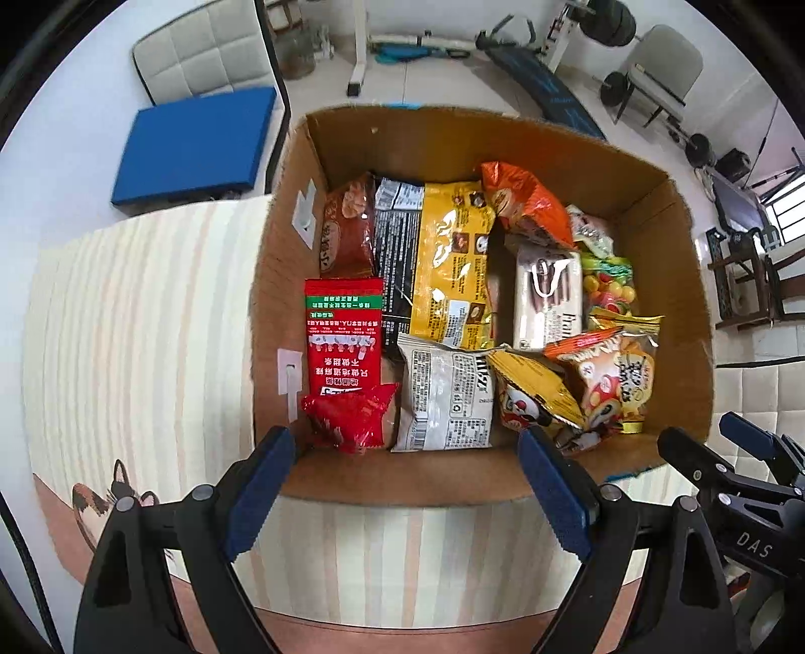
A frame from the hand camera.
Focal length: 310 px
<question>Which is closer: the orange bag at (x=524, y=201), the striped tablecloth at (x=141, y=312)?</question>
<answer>the orange bag</answer>
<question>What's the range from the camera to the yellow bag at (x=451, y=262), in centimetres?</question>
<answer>22.1 cm</answer>
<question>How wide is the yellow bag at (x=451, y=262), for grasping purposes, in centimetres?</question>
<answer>5.2 cm</answer>
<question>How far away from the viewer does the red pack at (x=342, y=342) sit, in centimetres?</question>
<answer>21.9 cm</answer>
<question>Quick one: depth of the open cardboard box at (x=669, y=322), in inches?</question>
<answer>8.2 in</answer>
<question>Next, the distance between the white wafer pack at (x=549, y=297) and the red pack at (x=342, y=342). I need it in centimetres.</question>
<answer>16.7 cm</answer>
